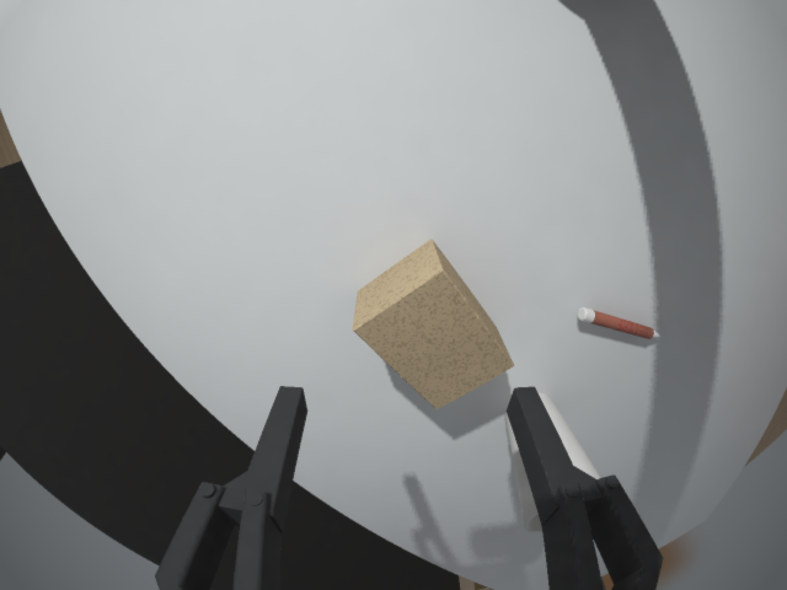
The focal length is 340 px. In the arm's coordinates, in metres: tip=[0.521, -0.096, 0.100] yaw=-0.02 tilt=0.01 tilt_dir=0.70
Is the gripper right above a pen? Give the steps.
Pen: pixel (616, 323)
Where the gripper would land: (403, 321)
Gap right in the image ≈ 0.166 m
Gap up in the image ≈ -0.026 m
Image right, in the arm's axes = (cos(yaw), sin(yaw)) = (cos(-0.02), sin(-0.02)) = (1.000, -0.020)
Image up, in the arm's axes = (-sin(yaw), cos(yaw)) = (0.020, 1.000)
Move = gap right × image right + gap up × image up = 0.166 × (1.000, -0.020) + (-0.026) × (0.020, 1.000) = (0.165, -0.029) m
New position = tip + move = (0.521, -0.096) + (0.165, -0.029) = (0.686, -0.125) m
Length of the move = √(0.165² + (-0.029)²) = 0.168 m
Lined up (within 0.02 m)? 0.168 ≥ 0.02, so no
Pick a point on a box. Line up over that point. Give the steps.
Box: pixel (431, 327)
Where the gripper would land: (403, 321)
Gap right in the image ≈ 0.014 m
Gap up in the image ≈ -0.004 m
Image right, in the arm's axes = (cos(yaw), sin(yaw)) = (cos(-0.02), sin(-0.02)) = (1.000, -0.020)
Image up, in the arm's axes = (-sin(yaw), cos(yaw)) = (0.020, 1.000)
Move = gap right × image right + gap up × image up = 0.014 × (1.000, -0.020) + (-0.004) × (0.020, 1.000) = (0.014, -0.004) m
New position = tip + move = (0.521, -0.096) + (0.014, -0.004) = (0.535, -0.100) m
Length of the move = √(0.014² + (-0.004)²) = 0.015 m
Lined up to begin with (within 0.02 m)? 0.015 < 0.02, so yes
